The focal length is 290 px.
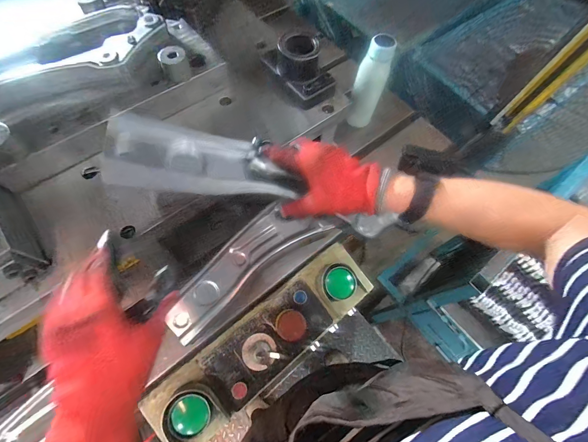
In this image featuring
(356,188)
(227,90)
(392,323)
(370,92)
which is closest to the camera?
(356,188)

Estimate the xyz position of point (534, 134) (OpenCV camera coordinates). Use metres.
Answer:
(1.031, -0.371, 1.236)

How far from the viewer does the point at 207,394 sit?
21.13 inches

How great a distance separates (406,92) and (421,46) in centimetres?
33.1

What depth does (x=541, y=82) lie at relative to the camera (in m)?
0.61

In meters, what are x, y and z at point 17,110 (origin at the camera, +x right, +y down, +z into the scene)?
(-0.368, -0.147, 0.384)

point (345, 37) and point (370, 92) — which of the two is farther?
point (345, 37)

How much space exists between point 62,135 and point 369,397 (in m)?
0.52

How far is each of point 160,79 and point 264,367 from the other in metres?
0.55

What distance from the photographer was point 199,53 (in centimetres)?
47.6

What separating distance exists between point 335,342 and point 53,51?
1.29 metres

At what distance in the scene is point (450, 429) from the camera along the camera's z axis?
208 millimetres

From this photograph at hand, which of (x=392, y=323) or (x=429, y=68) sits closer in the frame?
(x=392, y=323)

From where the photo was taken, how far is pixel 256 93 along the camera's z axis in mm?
526

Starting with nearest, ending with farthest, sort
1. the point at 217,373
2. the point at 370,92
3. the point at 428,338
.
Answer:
the point at 217,373 → the point at 370,92 → the point at 428,338

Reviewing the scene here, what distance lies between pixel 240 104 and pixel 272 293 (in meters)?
0.38

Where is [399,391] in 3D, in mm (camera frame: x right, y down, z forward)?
(94, 151, 253)

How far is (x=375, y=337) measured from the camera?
1.31 metres

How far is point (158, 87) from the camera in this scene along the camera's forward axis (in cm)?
45.5

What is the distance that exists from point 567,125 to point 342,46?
4.360 feet

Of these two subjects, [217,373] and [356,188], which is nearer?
[356,188]

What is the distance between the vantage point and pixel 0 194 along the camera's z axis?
0.38m

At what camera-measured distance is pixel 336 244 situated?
26.19 inches
